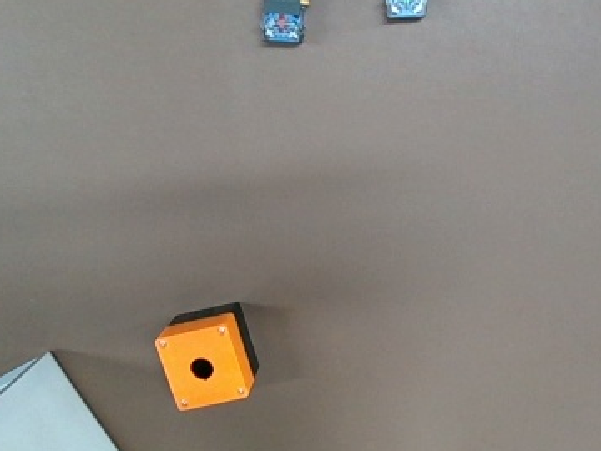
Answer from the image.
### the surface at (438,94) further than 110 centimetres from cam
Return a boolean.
False

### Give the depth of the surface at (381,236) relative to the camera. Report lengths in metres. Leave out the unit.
0.638

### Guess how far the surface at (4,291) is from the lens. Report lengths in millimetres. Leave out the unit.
699

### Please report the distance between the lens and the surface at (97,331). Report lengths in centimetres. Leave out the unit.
69.8

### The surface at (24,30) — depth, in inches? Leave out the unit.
24.9

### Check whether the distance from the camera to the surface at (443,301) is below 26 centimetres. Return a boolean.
False

